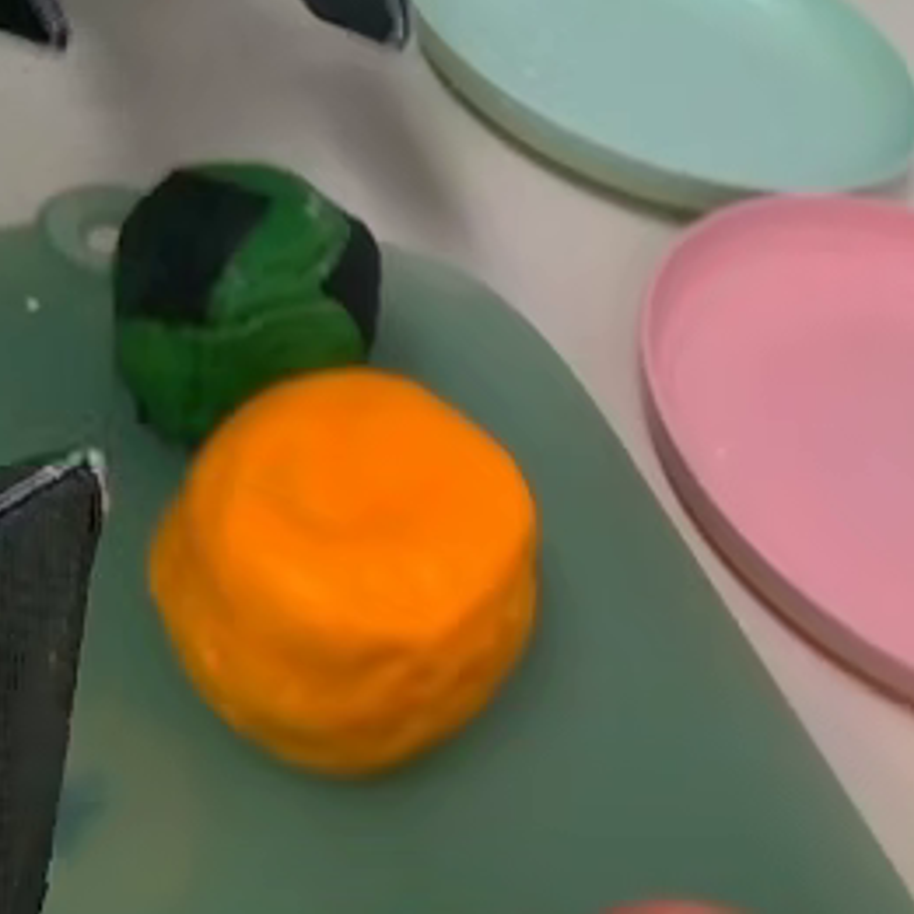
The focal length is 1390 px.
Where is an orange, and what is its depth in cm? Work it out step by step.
Pixel: (344, 541)
Opposite edges: (238, 730), (459, 414)
Span in the image = sqrt((459 - 238)**2 + (730 - 414)**2) = 386 px
Physical span ~ 7.0 cm
Depth = focal length * physical span / span in the image = 1390 * 7.0 / 386 = 25.2 cm
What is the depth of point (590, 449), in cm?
34.8
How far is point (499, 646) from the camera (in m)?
0.249
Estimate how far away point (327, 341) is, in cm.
28.9
